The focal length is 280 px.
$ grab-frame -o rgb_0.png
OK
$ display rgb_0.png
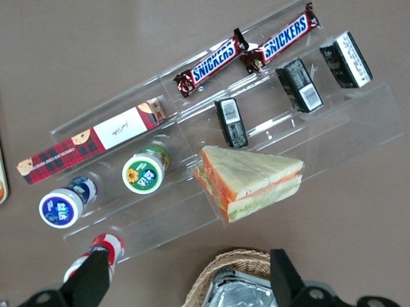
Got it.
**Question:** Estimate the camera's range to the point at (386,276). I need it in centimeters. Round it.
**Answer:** 59 cm

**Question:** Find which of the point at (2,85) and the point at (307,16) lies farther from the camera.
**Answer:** the point at (2,85)

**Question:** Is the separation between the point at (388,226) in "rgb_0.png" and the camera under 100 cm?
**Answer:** yes

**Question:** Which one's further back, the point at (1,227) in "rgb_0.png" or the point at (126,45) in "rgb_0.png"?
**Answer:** the point at (1,227) in "rgb_0.png"

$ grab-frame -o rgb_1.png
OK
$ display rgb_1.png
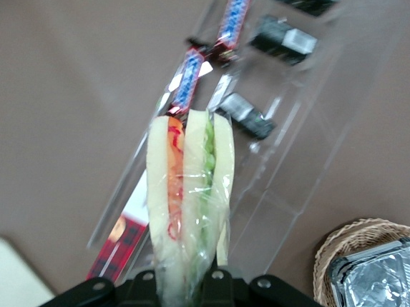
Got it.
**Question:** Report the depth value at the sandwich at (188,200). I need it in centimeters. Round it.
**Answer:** 13 cm

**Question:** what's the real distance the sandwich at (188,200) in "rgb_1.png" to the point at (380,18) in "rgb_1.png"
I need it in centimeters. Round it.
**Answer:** 53 cm

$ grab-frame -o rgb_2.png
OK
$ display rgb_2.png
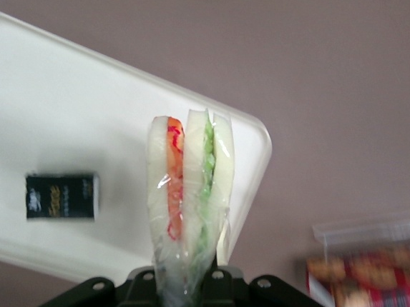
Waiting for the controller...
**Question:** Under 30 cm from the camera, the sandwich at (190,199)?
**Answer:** yes

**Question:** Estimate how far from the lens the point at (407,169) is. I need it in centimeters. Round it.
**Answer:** 41 cm

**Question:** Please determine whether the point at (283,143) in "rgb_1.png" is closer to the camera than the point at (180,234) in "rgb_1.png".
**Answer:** no

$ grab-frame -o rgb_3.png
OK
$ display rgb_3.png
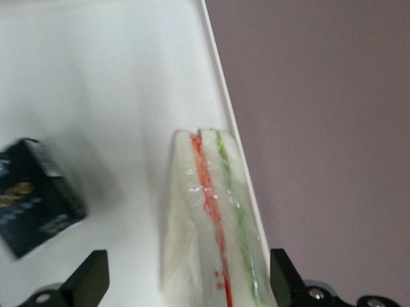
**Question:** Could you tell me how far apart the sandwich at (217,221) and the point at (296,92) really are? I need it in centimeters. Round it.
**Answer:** 14 cm

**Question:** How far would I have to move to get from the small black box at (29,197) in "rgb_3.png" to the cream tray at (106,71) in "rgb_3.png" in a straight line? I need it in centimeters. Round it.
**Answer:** 12 cm

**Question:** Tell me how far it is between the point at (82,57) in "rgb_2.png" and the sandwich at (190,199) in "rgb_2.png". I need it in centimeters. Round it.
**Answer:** 29 cm

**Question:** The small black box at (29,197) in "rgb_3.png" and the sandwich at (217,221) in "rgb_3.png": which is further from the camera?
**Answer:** the sandwich

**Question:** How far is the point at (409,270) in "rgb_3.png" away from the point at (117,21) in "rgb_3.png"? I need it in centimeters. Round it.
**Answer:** 37 cm

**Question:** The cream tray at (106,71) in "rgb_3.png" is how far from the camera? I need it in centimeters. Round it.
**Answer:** 24 cm

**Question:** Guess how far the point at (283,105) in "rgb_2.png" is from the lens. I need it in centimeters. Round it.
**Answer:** 38 cm

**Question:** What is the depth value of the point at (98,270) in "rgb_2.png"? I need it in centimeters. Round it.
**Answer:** 35 cm

